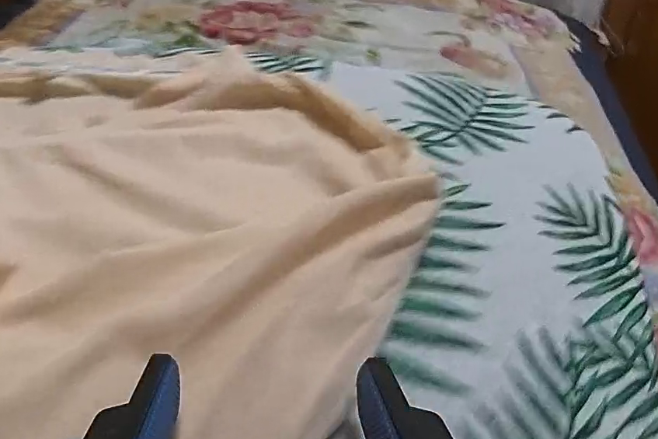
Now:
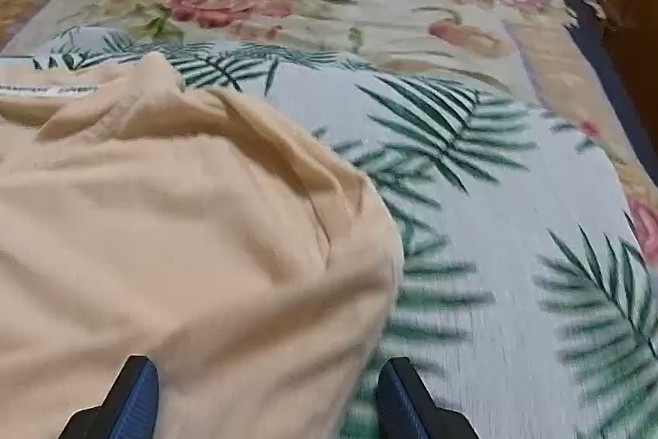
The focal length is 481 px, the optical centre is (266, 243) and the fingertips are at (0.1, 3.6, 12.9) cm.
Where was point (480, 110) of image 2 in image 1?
[490, 101]
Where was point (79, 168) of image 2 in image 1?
[177, 128]
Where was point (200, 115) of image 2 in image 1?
[279, 92]
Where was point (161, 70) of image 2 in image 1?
[240, 59]
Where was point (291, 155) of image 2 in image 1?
[352, 123]
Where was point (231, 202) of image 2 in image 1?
[307, 152]
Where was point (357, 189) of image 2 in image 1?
[403, 146]
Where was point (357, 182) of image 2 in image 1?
[403, 141]
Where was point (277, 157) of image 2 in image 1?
[340, 125]
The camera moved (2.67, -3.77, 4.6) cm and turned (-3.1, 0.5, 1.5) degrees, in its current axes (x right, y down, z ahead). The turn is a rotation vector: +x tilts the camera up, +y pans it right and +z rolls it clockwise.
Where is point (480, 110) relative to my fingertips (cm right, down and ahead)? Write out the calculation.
Match in image 1: (490, 101)
Lens distortion: too large to triangulate
Depth ~ 19.5 cm
Right of the camera ~ 9.6 cm
Down from the camera ~ -6.0 cm
From the fingertips = (right, down, depth) - fingertips = (9.6, -6.0, 19.5) - (0.1, 3.6, 12.9) = (9.5, -9.6, 6.6) cm
Would closing now pinch that exact spot? no
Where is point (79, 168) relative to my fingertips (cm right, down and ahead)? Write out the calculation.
Match in image 1: (177, 128)
Lens distortion: too large to triangulate
Depth ~ 17.6 cm
Right of the camera ~ -7.3 cm
Down from the camera ~ -2.9 cm
From the fingertips = (right, down, depth) - fingertips = (-7.3, -2.9, 17.6) - (0.1, 3.6, 12.9) = (-7.4, -6.5, 4.7) cm
Would closing now pinch that exact spot? no
